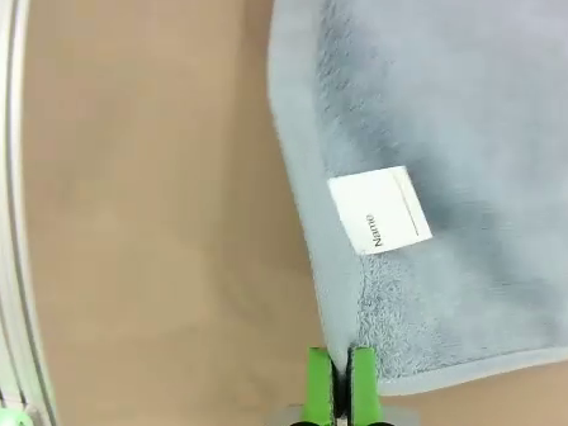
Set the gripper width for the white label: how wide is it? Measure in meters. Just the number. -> 0.033
